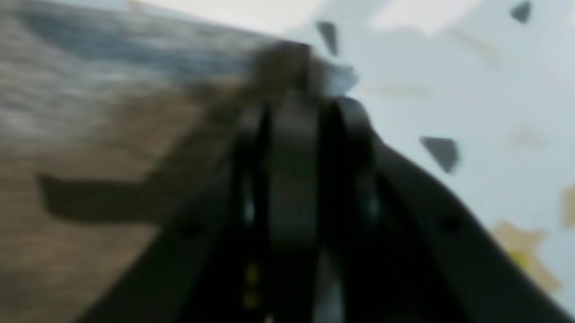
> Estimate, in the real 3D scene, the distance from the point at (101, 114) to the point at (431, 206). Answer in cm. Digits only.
7.0
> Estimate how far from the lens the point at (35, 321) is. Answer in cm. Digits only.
12.1
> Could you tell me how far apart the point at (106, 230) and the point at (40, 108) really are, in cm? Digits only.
2.9
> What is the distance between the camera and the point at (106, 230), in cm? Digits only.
11.7
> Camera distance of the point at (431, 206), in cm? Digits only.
8.4
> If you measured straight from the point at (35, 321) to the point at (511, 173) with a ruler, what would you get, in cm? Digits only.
10.5
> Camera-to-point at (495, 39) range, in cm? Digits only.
12.1
